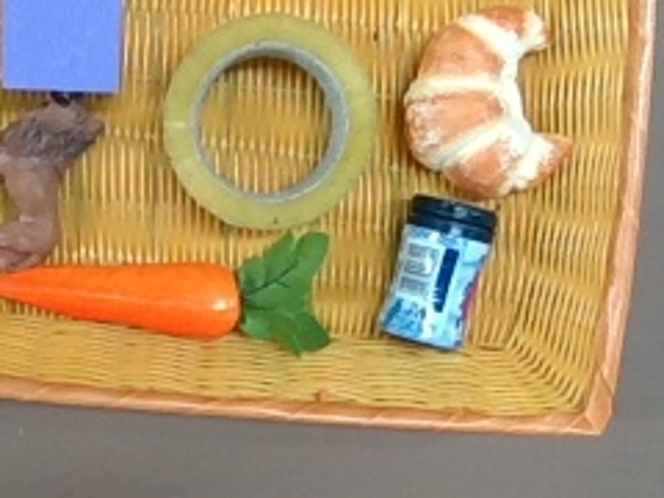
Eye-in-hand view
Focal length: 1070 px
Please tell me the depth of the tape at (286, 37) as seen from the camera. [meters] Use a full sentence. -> The tape at (286, 37) has a depth from the camera of 0.571 m.
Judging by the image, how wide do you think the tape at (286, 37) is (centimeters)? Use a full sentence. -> The true width of the tape at (286, 37) is 11.3 cm.
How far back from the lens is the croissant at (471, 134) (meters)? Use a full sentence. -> The croissant at (471, 134) has a depth from the camera of 0.557 m.
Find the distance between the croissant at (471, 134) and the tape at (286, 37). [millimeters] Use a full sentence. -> The croissant at (471, 134) and the tape at (286, 37) sit about 111 mm from each other.
